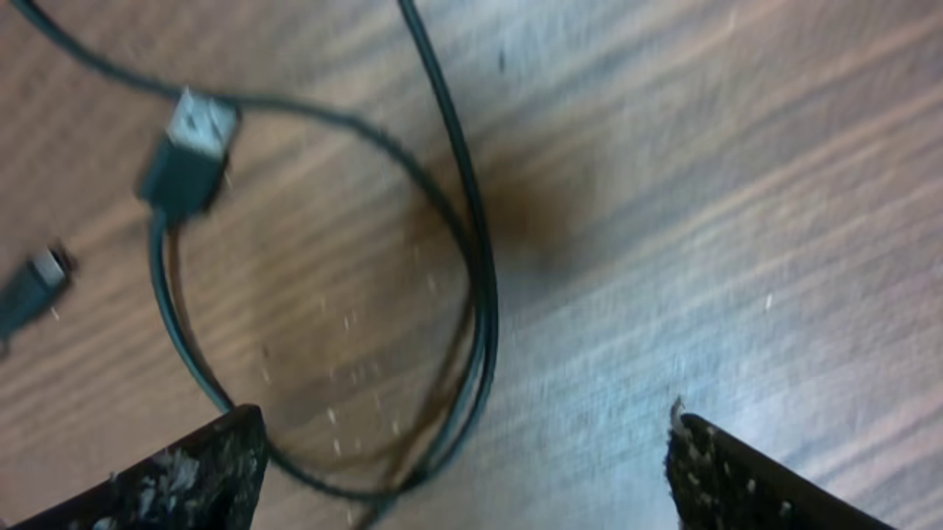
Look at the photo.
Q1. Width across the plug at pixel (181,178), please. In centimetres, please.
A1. 1.8

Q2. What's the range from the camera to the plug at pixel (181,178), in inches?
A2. 4.9

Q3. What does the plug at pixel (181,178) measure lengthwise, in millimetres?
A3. 35

